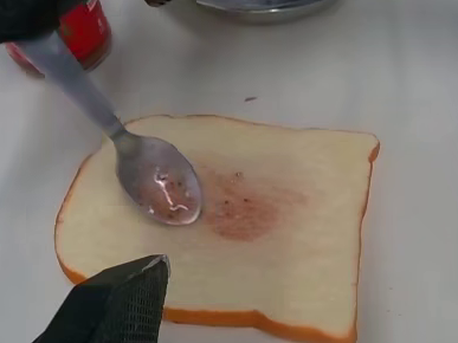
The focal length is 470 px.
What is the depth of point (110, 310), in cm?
7.1
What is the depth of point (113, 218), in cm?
20.5
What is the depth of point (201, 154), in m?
0.222
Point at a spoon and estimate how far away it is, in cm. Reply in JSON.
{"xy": [157, 178], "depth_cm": 20.7}
